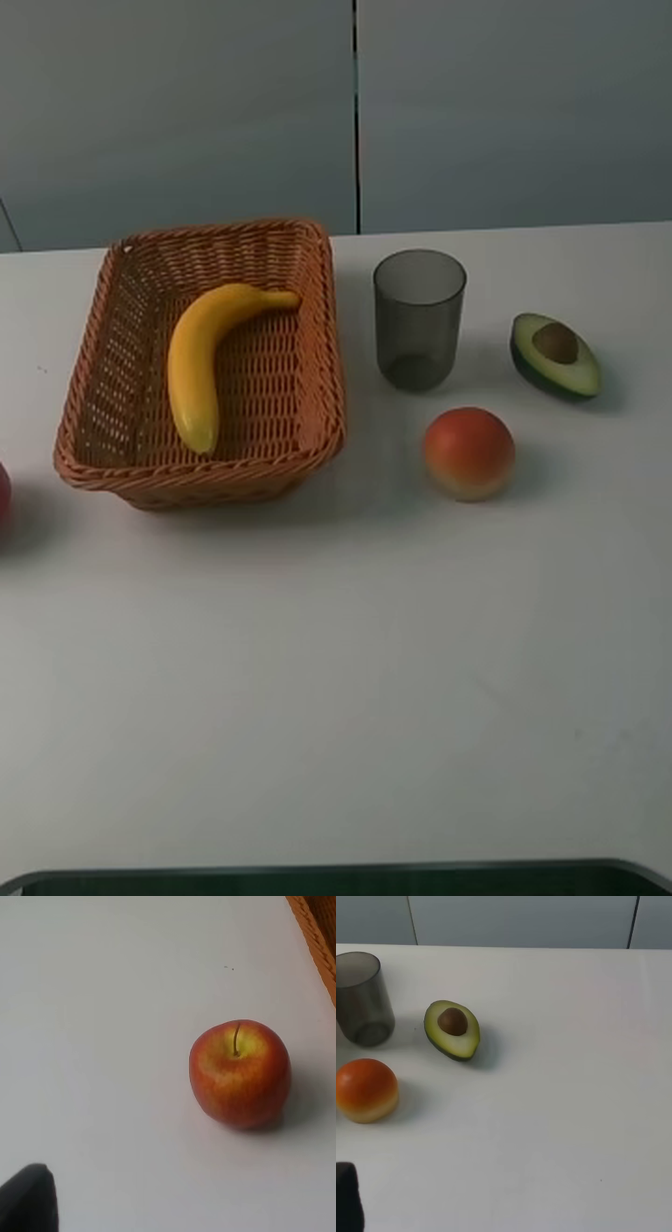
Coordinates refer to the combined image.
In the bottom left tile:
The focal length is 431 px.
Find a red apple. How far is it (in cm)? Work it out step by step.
Pixel: (240, 1073)
Endpoints: (239, 1020), (239, 1130)
Size in the image = 1130 - 1020 = 110 px
Real size: about 8.6 cm
Distance from the camera = focal length * real size / size in the image = 431 * 8.6 / 110 = 33.7 cm
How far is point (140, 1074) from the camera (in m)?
0.40
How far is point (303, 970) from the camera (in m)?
0.47
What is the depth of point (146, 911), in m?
0.56
